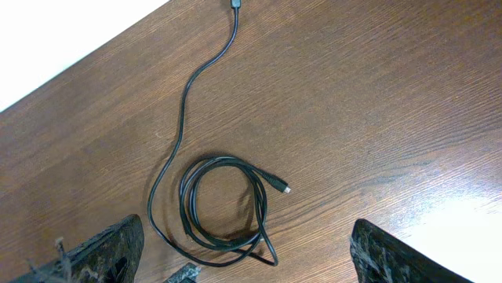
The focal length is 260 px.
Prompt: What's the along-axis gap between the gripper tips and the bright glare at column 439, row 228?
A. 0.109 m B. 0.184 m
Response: B. 0.184 m

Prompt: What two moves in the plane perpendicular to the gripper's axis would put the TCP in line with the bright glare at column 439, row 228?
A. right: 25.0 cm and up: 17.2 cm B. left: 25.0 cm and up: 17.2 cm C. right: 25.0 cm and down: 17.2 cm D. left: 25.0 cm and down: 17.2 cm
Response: C. right: 25.0 cm and down: 17.2 cm

